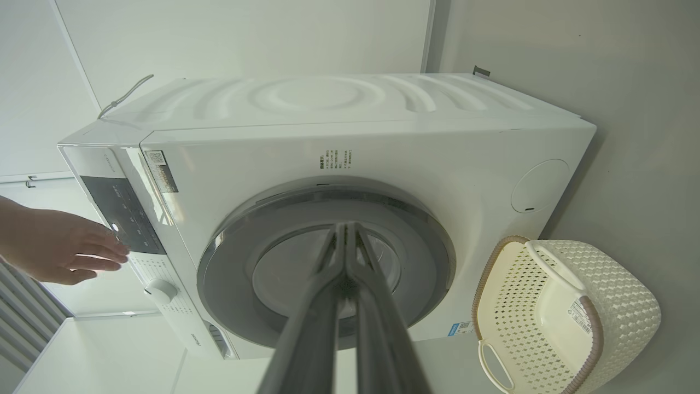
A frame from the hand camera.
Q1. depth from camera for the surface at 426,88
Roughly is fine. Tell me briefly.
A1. It's about 0.54 metres away.

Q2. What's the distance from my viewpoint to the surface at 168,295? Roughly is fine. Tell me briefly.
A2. I'd estimate 0.48 metres.

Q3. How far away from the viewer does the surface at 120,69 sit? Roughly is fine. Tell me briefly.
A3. Close to 0.85 metres.

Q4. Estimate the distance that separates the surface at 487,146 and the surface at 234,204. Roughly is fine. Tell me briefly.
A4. Roughly 0.38 metres in a straight line.

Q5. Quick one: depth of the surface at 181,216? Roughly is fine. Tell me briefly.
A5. Approximately 0.40 metres.

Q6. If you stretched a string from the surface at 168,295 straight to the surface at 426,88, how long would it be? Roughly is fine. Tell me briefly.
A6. It's about 0.63 metres.

